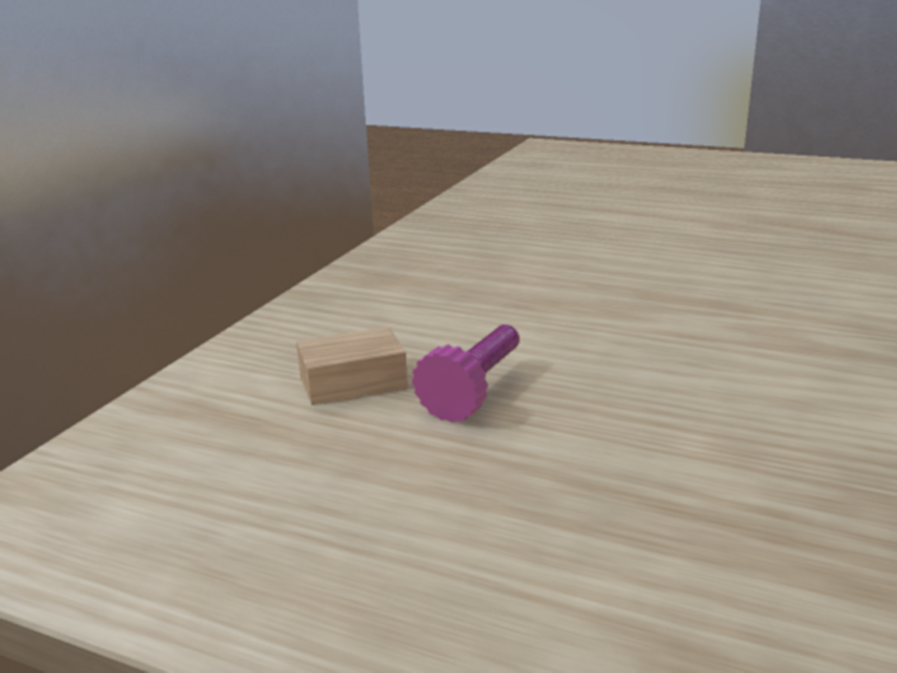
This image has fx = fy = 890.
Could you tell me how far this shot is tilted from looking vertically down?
65 deg
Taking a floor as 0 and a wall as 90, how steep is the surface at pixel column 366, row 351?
2 deg
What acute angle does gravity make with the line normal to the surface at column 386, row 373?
90 deg
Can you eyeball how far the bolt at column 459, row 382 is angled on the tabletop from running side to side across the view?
59 deg
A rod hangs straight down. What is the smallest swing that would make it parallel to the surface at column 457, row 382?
0 deg
